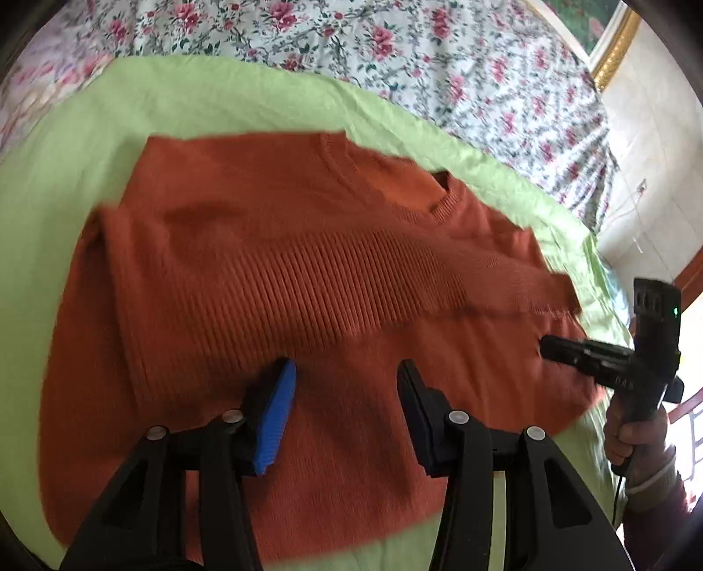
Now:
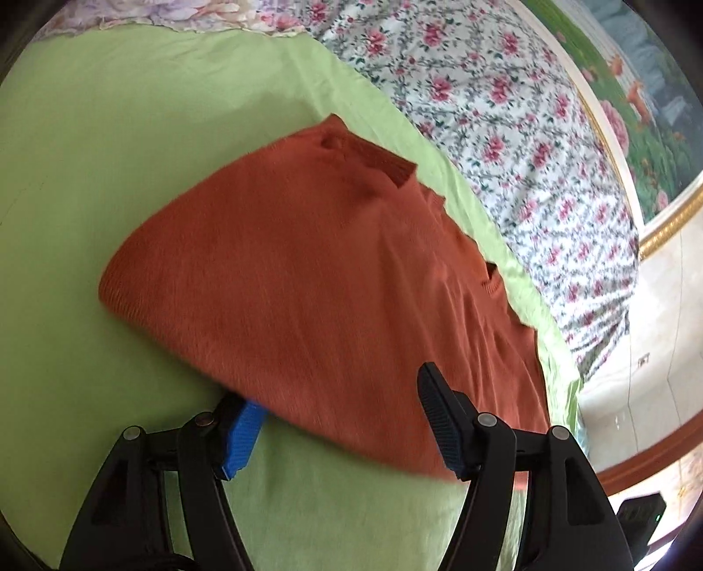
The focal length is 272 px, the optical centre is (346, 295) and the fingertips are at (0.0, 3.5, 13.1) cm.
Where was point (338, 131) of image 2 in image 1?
[167, 153]
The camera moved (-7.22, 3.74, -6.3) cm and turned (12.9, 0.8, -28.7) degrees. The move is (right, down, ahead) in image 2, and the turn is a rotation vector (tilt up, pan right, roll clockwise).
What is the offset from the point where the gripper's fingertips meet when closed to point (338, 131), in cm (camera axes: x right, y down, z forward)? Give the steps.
Same point in image 1: (167, 153)
Lens distortion: too large to triangulate
Depth by eye ~ 22.8 cm
Right of the camera ~ -0.8 cm
Down from the camera ~ -15.9 cm
Offset = (right, down, depth) - fingertips = (-0.8, -15.9, 22.8) - (0.0, 3.5, 13.1) = (-0.8, -19.4, 9.7) cm
Between the fingers? no
